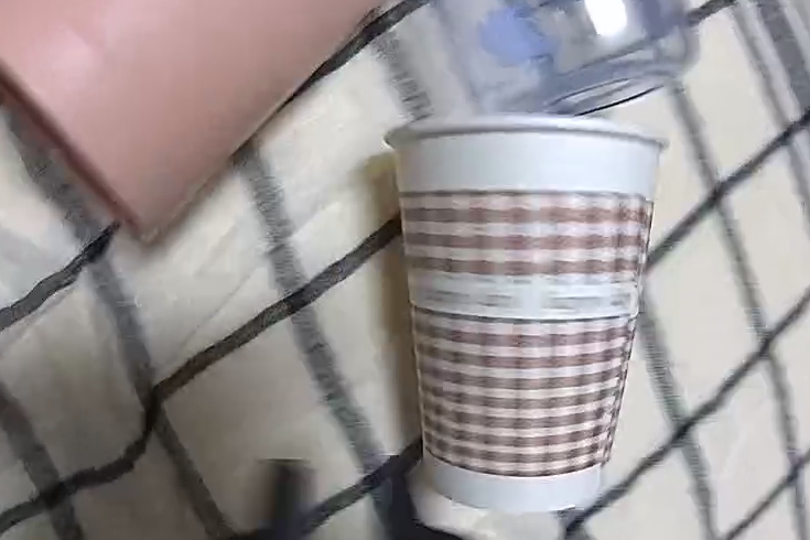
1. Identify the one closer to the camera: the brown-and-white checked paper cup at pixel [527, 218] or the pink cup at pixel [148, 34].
The pink cup
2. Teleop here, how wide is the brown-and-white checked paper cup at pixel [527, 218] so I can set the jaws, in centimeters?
5.6 cm
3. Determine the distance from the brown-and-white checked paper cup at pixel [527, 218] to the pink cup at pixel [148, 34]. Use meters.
0.088 m
